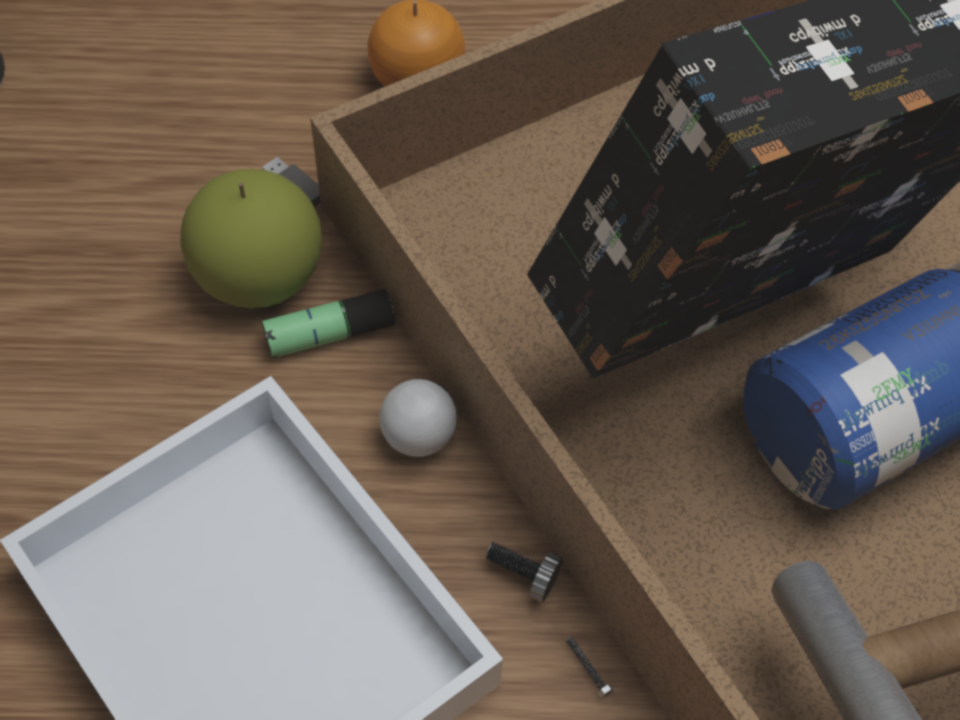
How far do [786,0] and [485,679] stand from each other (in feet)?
1.653

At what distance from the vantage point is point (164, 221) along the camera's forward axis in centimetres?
80.1

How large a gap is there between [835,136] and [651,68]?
7.5 cm

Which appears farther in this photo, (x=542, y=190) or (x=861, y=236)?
(x=542, y=190)

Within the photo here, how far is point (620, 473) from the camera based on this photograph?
2.331ft

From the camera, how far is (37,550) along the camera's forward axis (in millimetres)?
668

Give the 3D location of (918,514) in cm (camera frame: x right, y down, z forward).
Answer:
(22.5, 7.9, 70.0)

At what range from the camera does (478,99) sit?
0.799m

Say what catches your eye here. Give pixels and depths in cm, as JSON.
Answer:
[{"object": "box", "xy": [756, 171], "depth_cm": 50.6}, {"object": "battery", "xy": [328, 323], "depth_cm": 74.0}]

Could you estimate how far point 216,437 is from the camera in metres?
0.701

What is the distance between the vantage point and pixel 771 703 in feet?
2.113

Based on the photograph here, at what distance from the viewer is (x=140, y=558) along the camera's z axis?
0.680 meters

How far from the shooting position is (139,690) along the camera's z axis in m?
0.643

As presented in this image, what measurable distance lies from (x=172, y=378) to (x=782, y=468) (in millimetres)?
327

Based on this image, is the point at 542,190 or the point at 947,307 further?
the point at 542,190

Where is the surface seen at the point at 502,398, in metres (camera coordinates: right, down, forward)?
(0.011, 0.019, 0.659)

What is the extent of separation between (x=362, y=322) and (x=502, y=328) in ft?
0.256

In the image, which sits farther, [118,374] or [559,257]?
[118,374]
